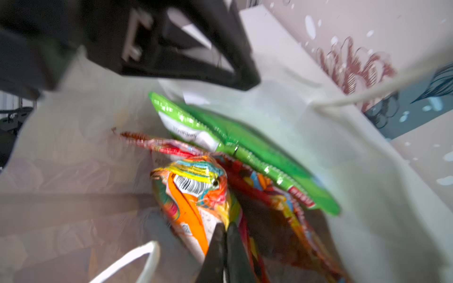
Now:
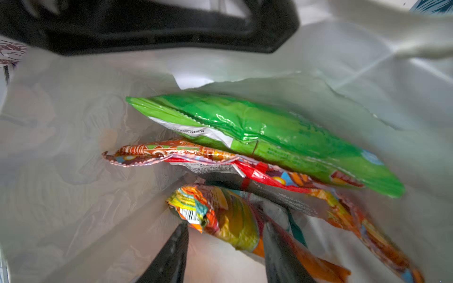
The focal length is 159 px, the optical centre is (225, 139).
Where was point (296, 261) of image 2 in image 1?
on the gripper
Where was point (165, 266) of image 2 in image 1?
on the gripper
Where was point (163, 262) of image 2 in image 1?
on the gripper
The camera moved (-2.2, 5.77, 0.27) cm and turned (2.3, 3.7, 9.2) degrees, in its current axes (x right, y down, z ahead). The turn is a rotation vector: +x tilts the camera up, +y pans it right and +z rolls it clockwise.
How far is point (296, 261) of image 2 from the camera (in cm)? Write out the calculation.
Match in image 1: it moves with the camera, so can't triangulate
Depth ≈ 6.6 cm
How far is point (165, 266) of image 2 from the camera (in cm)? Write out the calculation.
Match in image 1: it moves with the camera, so can't triangulate
Depth ≈ 6.3 cm
